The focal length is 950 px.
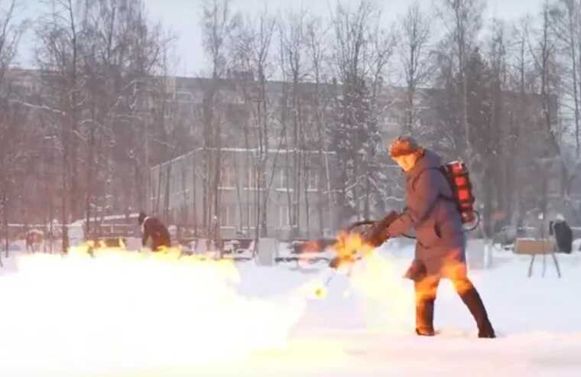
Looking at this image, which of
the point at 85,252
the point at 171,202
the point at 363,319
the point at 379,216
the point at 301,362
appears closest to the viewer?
the point at 301,362

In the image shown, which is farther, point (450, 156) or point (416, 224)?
point (450, 156)

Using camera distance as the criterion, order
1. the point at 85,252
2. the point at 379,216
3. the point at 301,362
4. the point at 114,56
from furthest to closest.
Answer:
1. the point at 379,216
2. the point at 114,56
3. the point at 85,252
4. the point at 301,362

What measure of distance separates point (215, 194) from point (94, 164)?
671 cm

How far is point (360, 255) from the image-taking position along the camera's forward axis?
9.34m

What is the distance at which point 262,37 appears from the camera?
52250mm

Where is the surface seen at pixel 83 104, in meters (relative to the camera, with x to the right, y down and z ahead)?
(-9.88, -4.02, 45.28)

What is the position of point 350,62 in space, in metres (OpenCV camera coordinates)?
(3.25, -6.83, 51.31)

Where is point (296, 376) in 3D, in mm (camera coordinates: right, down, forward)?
(46, 1330, 6707)

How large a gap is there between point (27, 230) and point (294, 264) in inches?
1133

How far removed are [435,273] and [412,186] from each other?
0.79 metres

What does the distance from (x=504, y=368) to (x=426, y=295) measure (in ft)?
5.19

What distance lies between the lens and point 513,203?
5969 cm

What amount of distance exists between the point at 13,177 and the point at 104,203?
6021 millimetres

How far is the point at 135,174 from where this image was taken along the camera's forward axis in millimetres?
49062

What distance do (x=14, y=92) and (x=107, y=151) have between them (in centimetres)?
533

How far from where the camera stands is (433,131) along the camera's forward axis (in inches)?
2184

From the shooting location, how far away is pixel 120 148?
4800cm

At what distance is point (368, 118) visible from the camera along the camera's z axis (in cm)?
5453

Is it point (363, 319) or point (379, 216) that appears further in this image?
point (379, 216)

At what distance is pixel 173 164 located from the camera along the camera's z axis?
6388 cm

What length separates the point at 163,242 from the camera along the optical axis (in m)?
23.5

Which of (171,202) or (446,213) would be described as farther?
(171,202)
